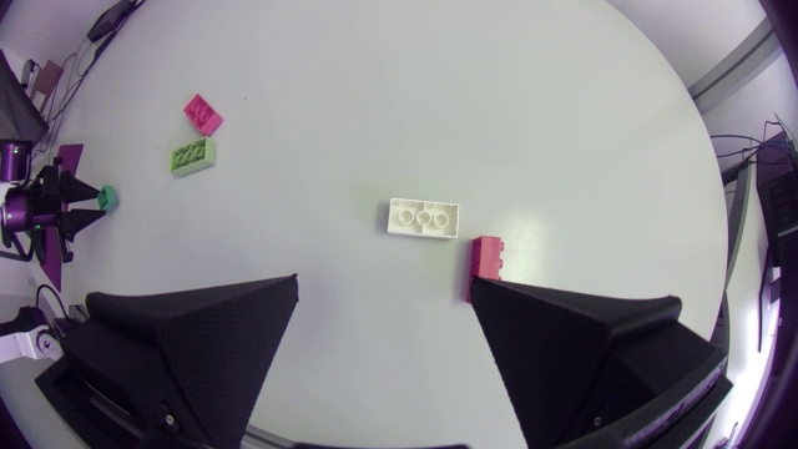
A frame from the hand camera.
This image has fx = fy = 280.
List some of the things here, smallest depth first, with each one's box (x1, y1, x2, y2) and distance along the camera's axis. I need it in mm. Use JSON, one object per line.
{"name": "pink toy brick", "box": [466, 236, 504, 303], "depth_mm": 235}
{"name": "white toy brick", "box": [387, 198, 460, 239], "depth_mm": 261}
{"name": "light green toy brick", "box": [170, 137, 216, 177], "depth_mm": 281}
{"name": "pink toy brick", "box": [183, 94, 222, 136], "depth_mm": 293}

